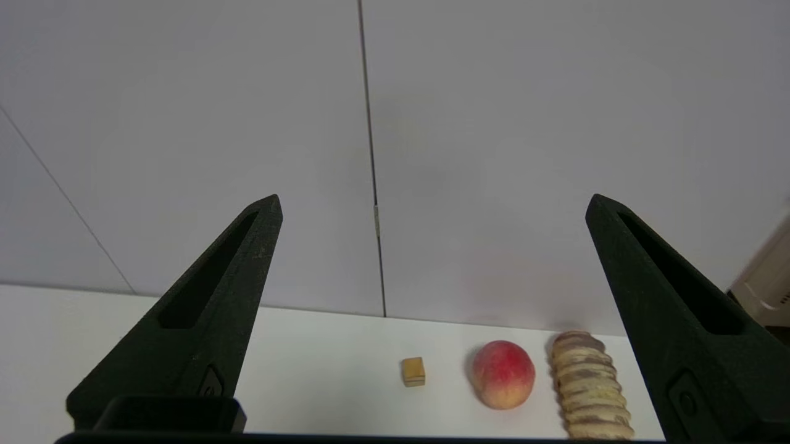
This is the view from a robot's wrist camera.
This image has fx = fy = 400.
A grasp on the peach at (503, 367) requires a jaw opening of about 2.9 in.
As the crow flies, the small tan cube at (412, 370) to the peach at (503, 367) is 4.5 in.
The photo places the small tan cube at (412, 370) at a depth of 19.7 in.
